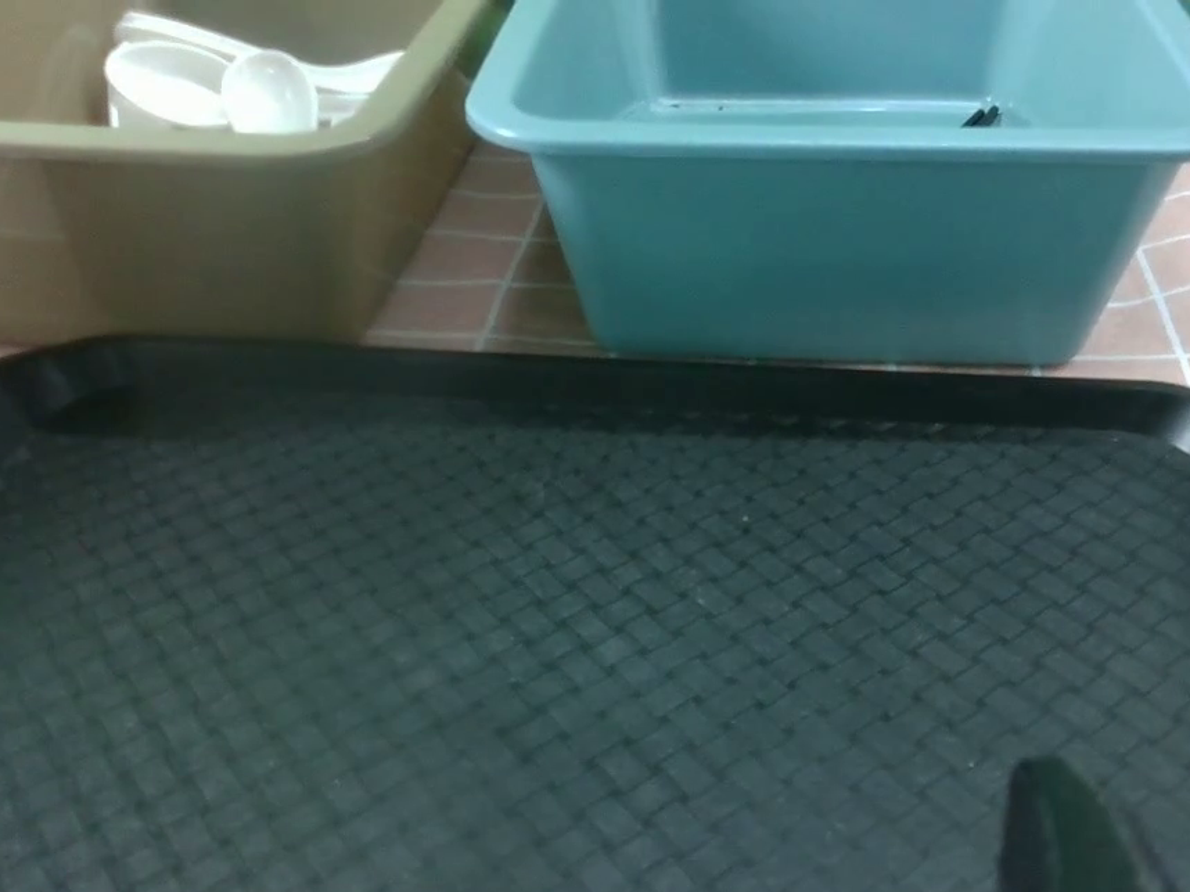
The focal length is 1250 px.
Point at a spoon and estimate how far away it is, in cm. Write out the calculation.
Location: (265, 87)
Edge pixels: (219, 92), (315, 92)
Size in pixels = 315 - 219 = 96 px
True size ~ 4.5 cm
Distance = focal length * true size / size in pixels = 1250 * 4.5 / 96 = 58.6 cm
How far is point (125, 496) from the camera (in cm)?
37.8
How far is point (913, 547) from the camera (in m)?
0.36
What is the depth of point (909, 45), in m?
0.62
